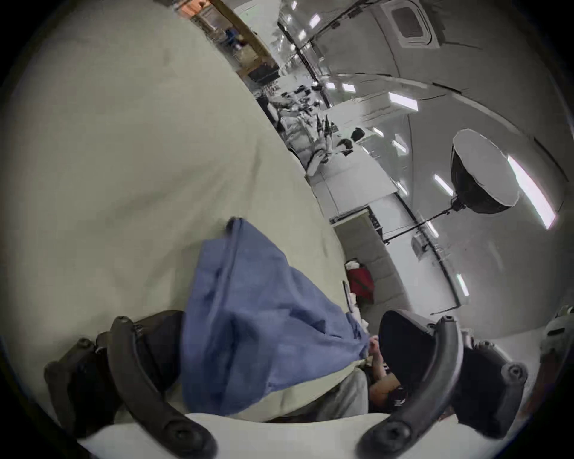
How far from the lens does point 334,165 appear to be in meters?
3.58

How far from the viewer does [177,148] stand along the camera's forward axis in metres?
0.13

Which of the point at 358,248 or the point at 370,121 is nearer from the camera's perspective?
the point at 358,248

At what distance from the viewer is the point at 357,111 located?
4.68 m

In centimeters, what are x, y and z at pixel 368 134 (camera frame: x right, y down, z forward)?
(181.4, -214.9, 314.6)

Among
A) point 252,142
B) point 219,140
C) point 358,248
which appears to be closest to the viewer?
point 219,140

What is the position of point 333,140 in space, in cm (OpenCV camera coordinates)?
(71.8, -138.7, 234.9)

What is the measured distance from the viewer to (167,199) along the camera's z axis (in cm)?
10.5

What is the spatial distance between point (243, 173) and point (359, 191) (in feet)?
10.46

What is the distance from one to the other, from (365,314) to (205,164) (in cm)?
115.0

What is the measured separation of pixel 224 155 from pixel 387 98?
7140 millimetres

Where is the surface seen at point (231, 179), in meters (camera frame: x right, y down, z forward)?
(-0.073, -0.066, 0.207)

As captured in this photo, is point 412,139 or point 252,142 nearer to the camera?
point 252,142

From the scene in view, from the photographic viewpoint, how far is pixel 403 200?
700.0 centimetres

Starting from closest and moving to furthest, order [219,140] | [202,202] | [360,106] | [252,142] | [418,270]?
1. [202,202]
2. [219,140]
3. [252,142]
4. [360,106]
5. [418,270]

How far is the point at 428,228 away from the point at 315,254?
788.9cm

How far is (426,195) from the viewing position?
20.376 ft

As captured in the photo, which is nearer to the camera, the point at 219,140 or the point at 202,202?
the point at 202,202

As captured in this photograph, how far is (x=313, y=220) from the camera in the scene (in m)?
0.69

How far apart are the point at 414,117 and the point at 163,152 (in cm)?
792.6

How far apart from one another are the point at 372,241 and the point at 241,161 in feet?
4.08

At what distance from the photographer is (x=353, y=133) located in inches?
91.94

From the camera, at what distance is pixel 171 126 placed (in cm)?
12.7
